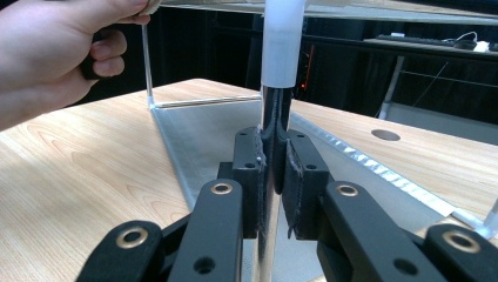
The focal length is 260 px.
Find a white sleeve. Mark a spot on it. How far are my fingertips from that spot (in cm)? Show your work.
Where the fingertips would meet: pixel (268, 155), depth ≈ 11.2 cm
White sleeve: pixel (282, 45), depth ≈ 8.1 cm
Ahead = object depth − fingertip depth = 8.1 − 11.2 = -3.1 cm
Right of the fingertips ≈ 0.2 cm
Down from the fingertips ≈ -3.7 cm
Straight-line distance = √(ahead² + right² + down²) = √((-3.1)² + 0.2² + (-3.7)²) = 4.8 cm
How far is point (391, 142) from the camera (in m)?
0.444
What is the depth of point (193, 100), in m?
0.587
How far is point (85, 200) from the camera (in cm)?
27.3
